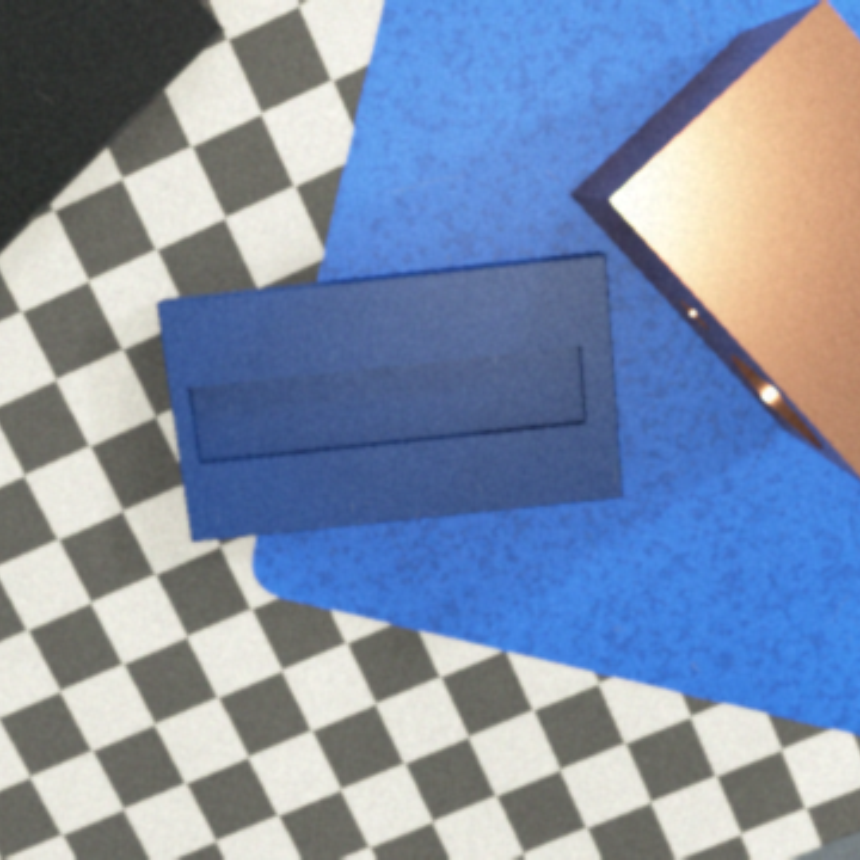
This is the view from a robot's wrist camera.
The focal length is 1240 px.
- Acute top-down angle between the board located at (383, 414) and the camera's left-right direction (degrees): 6
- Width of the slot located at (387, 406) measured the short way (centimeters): 2.2
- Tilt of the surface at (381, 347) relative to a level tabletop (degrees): 0
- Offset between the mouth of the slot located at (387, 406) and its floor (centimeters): 0.5
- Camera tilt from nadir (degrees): 12
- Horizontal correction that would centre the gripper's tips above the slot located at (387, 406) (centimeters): 0.6
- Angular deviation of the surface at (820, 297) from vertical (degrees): 90
